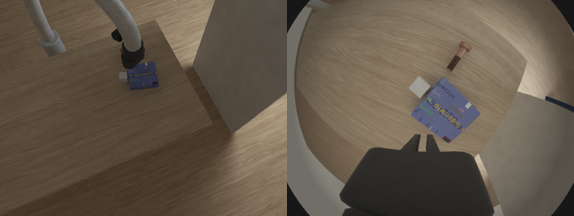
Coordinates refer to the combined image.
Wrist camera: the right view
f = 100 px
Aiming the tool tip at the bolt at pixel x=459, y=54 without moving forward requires 6.6 cm right and 11.3 cm up.
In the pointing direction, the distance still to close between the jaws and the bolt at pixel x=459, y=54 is 11.2 cm.
